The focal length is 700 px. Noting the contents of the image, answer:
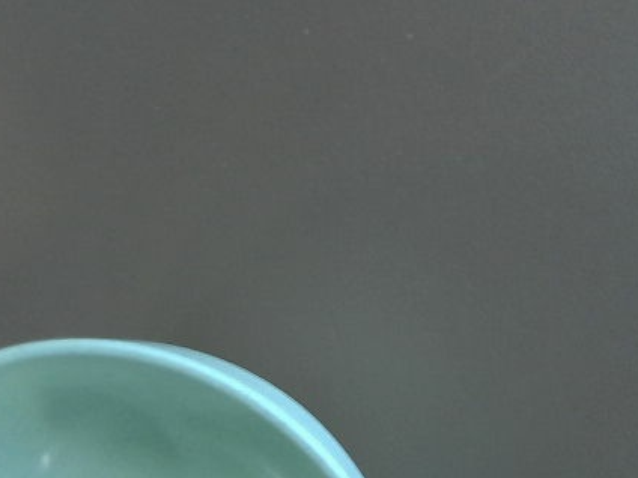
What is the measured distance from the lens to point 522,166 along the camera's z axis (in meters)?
0.18

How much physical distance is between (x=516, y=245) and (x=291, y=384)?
74 mm

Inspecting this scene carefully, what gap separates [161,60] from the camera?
0.20 metres

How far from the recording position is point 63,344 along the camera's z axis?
18.0 centimetres

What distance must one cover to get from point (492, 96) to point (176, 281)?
0.10m

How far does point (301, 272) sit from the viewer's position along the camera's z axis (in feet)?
0.64

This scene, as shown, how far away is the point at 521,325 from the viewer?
0.596 feet

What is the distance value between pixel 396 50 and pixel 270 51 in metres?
0.04

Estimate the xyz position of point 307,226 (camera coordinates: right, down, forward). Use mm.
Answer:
(-3, -4, 195)

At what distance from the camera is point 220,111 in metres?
0.20

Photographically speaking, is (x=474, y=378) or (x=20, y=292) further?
(x=20, y=292)

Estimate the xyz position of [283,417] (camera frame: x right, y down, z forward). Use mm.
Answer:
(-9, 48, 185)

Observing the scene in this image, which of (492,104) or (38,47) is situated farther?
(38,47)

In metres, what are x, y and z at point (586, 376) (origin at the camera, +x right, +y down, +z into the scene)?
(0.070, 0.036, 0.178)

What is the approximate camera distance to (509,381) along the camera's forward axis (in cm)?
18.3

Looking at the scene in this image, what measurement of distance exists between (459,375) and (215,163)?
0.09m

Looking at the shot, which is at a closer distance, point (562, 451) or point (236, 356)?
point (562, 451)

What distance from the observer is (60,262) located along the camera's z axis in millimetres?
215

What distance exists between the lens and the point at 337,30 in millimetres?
191

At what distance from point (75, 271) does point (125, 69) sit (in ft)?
0.20
